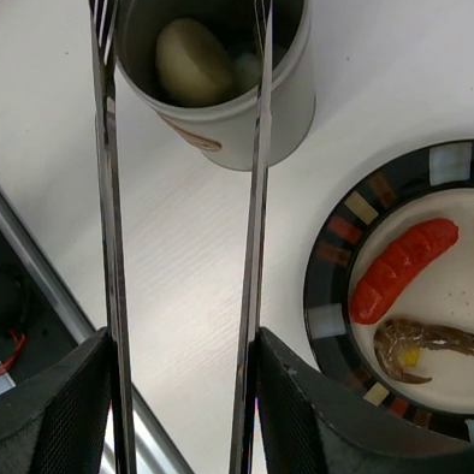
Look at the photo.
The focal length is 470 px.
Measured against the claw, the red sausage near (427, 240) lies right.
Measured against the claw, the plate near (470, 181) lies right.
Measured from the camera, the plate near (470, 181) is thirty-three centimetres away.
The red sausage near (427, 240) lies ahead of the gripper tips, along the gripper axis, by fourteen centimetres.
